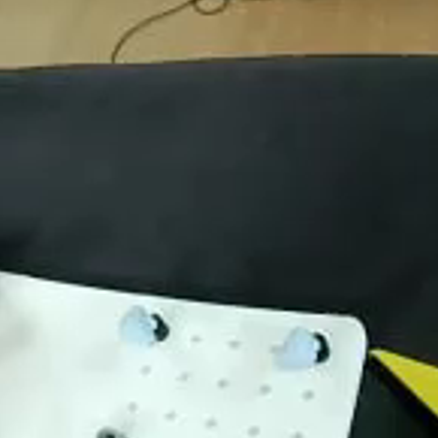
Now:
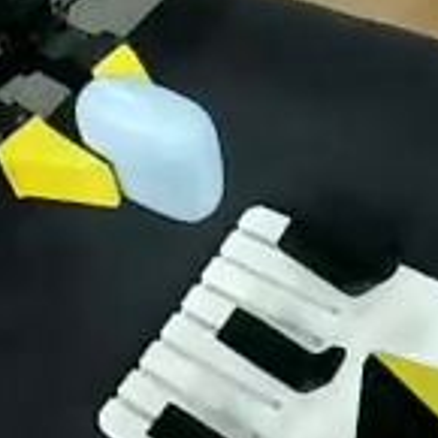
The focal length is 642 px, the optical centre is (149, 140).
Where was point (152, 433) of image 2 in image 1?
out of view
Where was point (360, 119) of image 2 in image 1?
[3, 156]
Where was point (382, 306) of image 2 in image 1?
out of view
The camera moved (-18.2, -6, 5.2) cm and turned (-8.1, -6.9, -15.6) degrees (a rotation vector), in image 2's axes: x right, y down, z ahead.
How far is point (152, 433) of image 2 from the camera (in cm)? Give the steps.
Match in image 1: out of view, so can't triangulate
Estimated depth ≈ 28.0 cm
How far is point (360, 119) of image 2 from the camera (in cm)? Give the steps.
Match in image 1: (3, 156)
Lens distortion: too large to triangulate
Estimated depth ≈ 40.9 cm
